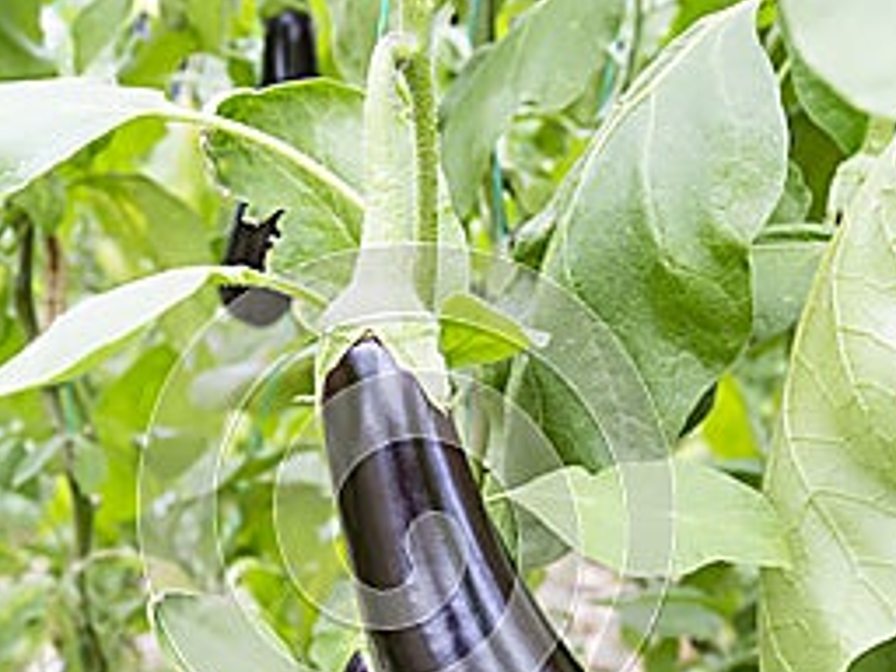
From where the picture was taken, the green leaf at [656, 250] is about nine hundred ninety-four millimetres away.
